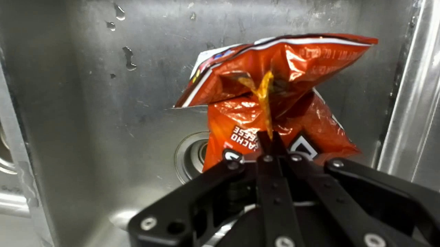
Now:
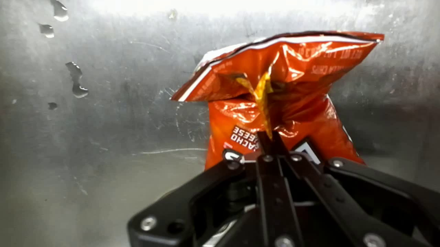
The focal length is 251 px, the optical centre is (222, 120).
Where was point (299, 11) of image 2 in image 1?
[273, 15]
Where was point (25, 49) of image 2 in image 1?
[96, 38]
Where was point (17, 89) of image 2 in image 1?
[90, 64]
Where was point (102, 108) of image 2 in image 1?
[145, 77]
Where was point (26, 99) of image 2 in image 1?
[96, 71]
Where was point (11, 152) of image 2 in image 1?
[85, 107]
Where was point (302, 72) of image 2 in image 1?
moved
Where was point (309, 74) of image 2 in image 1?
moved
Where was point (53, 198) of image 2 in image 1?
[111, 139]
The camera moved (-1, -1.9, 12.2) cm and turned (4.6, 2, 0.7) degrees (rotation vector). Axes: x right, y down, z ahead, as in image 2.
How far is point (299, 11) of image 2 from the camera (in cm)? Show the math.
Match in image 1: (273, 15)
Lens distortion: small
Corrected for the turn = (273, 15) rotated by (-4.6, -2, -0.7) degrees = (261, 38)
Shift in x = 261 - 299 = -38 px
Pixels from centre = 261 - 222 = 39 px
Depth = (focal length * move right - pixels from centre * move ahead) / shift = (251 * (-1) - 39 * 12.2) / (-38) = (-251 - 475.8) / (-38) = -726.8 / (-38) = 19.1 cm
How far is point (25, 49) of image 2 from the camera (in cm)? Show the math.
Match in image 1: (96, 38)
Lens distortion: small
Corrected for the turn = (96, 38) rotated by (-4.6, -2, -0.7) degrees = (87, 60)
Shift in x = 87 - 25 = 62 px
Pixels from centre = 87 - 222 = -135 px
Depth = (focal length * move right - pixels from centre * move ahead) / shift = (251 * (-1) - (-135) * 12.2) / 62 = (-251 - (-1647)) / 62 = 1396 / 62 = 22.5 cm
